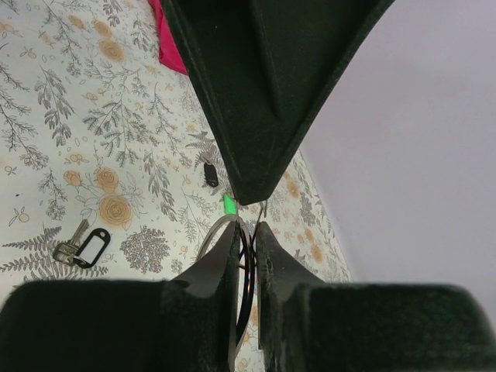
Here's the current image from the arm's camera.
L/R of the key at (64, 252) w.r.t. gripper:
Left
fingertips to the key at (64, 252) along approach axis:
6.1 cm
